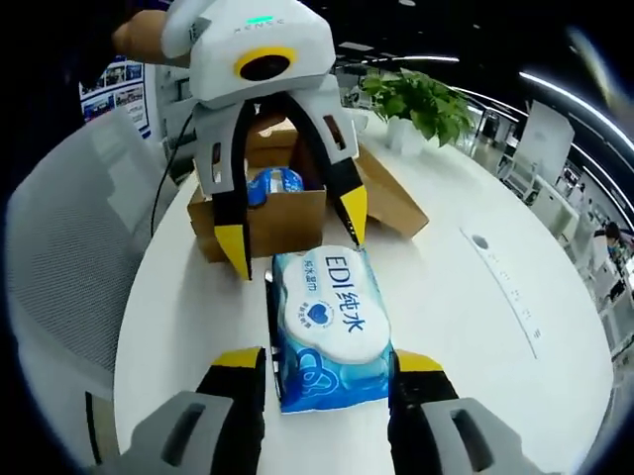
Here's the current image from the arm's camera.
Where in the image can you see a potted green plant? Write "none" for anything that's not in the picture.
column 416, row 99
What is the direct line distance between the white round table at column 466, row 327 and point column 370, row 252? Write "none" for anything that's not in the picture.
0.165 metres
